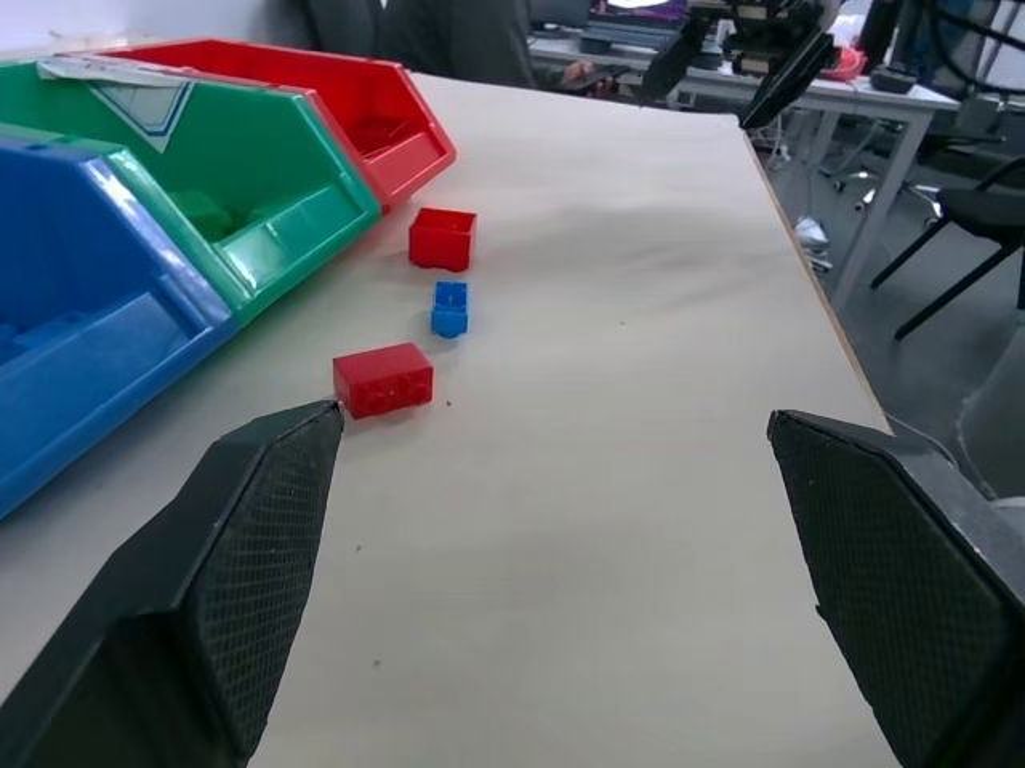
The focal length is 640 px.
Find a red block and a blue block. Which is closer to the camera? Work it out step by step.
Red block: pixel (386, 380), depth ≈ 22.4 cm
Blue block: pixel (108, 312), depth ≈ 18.6 cm
Compare the depths: 18.6 < 22.4
Closer to the camera: blue block
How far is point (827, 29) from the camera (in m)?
0.349
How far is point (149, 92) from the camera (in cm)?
30.6
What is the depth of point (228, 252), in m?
0.231
